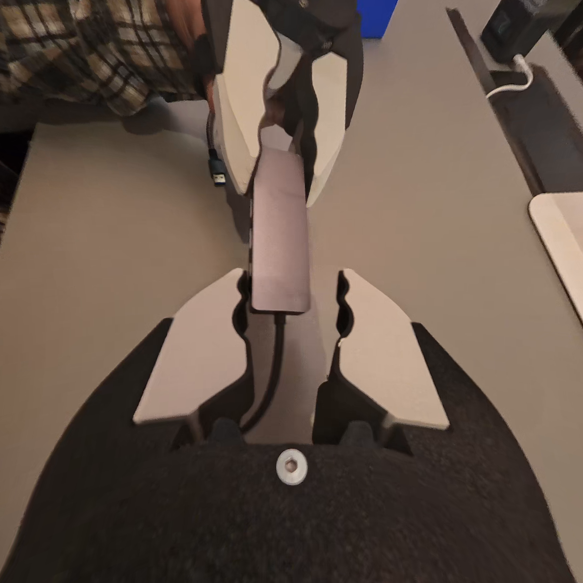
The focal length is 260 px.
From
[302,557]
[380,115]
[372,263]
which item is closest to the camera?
[302,557]

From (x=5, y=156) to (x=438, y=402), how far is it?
0.613 m

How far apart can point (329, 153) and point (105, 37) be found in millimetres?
213

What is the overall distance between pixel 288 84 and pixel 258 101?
0.068 meters

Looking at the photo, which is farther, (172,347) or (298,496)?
(172,347)

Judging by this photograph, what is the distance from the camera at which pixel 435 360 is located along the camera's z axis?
77 mm

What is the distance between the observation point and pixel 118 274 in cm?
24.2

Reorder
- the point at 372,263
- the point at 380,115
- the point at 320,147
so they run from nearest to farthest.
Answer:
the point at 320,147
the point at 372,263
the point at 380,115

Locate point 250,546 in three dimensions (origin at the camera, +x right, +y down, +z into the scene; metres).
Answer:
(-0.006, 0.040, 0.040)

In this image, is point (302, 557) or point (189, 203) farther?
point (189, 203)

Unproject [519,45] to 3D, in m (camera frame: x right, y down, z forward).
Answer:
(0.336, -0.364, 0.371)

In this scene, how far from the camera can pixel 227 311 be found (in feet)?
0.311

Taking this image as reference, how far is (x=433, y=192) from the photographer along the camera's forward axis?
11.87 inches

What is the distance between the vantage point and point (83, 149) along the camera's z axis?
0.283m

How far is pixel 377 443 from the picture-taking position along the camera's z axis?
0.066 meters

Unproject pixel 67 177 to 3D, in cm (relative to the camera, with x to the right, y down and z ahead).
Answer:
(-23.5, -12.0, 27.0)

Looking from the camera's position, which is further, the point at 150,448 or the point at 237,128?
the point at 237,128

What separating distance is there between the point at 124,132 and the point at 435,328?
401mm

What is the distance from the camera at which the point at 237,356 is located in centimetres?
7.7

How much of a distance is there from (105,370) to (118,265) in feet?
0.316

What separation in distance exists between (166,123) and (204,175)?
8.9cm

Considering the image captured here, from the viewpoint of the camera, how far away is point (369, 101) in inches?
13.55

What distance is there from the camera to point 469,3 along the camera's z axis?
0.445m
